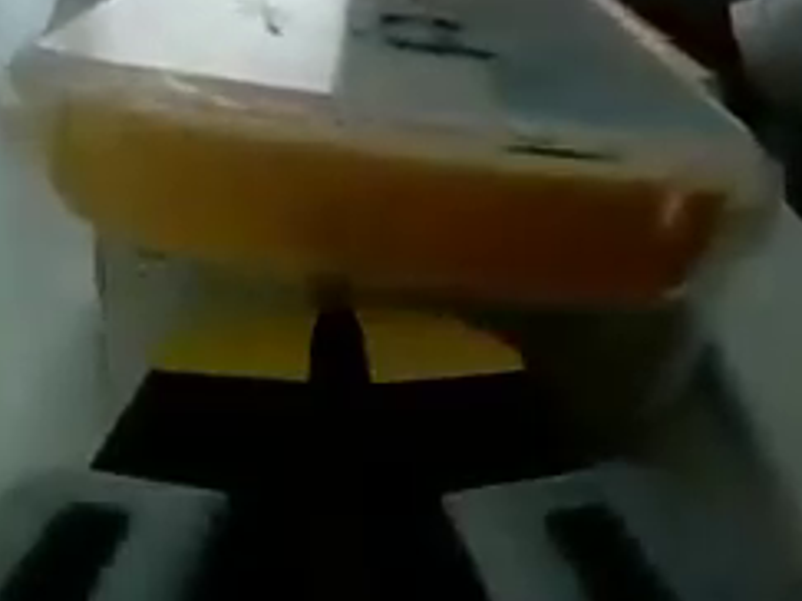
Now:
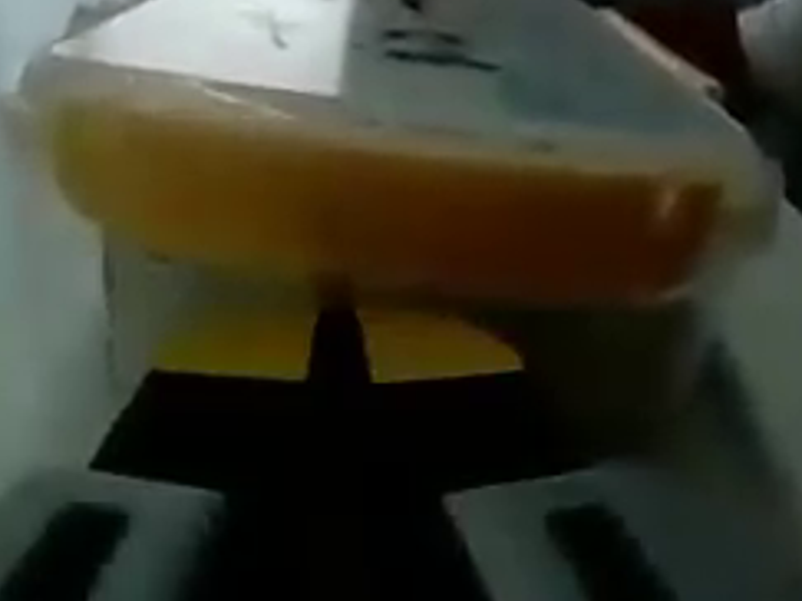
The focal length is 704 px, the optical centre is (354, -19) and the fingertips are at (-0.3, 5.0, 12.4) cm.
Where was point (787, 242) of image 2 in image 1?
[782, 242]
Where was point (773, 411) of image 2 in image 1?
[767, 411]
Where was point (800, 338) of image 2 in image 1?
[793, 338]
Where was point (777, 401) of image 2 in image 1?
[770, 401]
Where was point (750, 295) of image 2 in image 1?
[745, 295]
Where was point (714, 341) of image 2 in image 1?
[708, 342]
